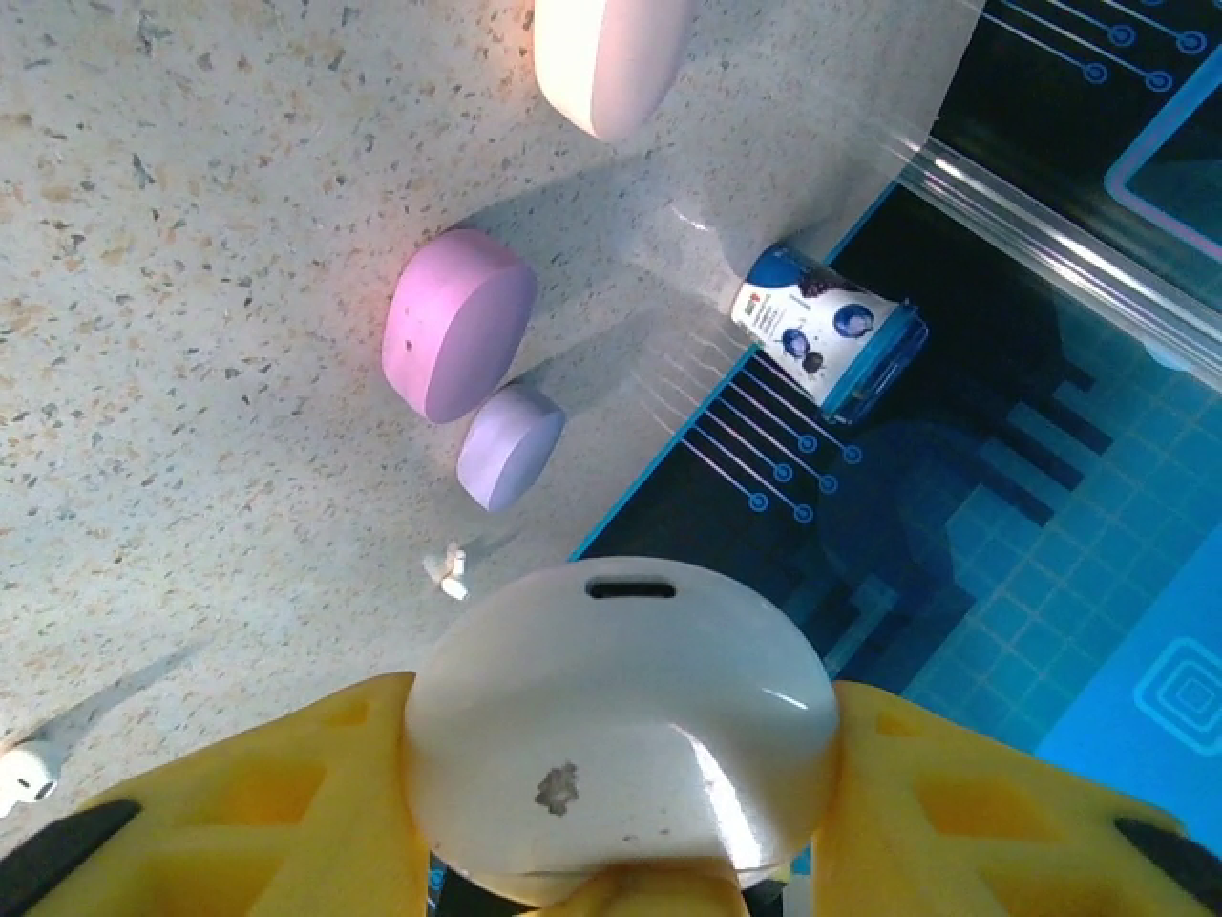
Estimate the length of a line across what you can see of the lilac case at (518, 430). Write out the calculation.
Real size ≈ 5.3 cm
Edge pixels: (470, 493), (545, 396)
Apparent size = sqrt((545 - 470)^2 + (493 - 396)^2) = 123 px
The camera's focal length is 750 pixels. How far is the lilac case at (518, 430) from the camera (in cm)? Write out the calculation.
Depth = focal length * real size / apparent size = 750 * 5.3 / 123 = 32.3 cm
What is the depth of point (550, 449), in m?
0.33
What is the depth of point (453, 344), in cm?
20.6
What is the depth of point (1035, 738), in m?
0.64
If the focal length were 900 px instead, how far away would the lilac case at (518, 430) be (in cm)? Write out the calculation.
Depth = focal length * real size / apparent size = 900 * 5.3 / 123 = 38.8 cm
